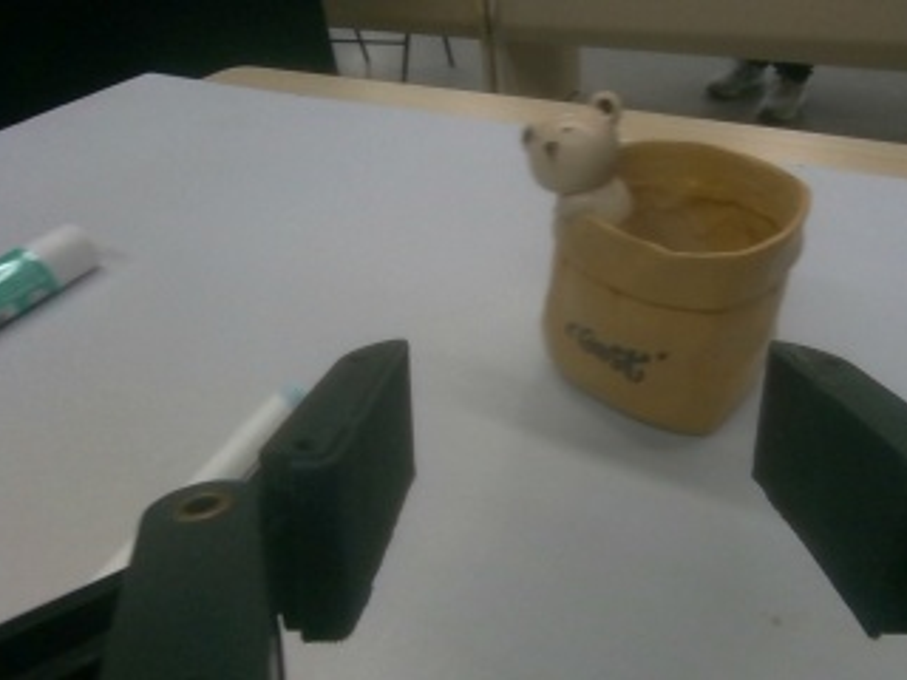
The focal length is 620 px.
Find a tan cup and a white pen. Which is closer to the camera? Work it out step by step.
Tan cup: pixel (664, 293), depth ≈ 17.9 cm
White pen: pixel (231, 463), depth ≈ 21.4 cm
Comparison: 17.9 < 21.4
Answer: tan cup
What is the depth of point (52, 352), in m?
0.279
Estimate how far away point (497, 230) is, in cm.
33.1
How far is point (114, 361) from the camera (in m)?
0.272
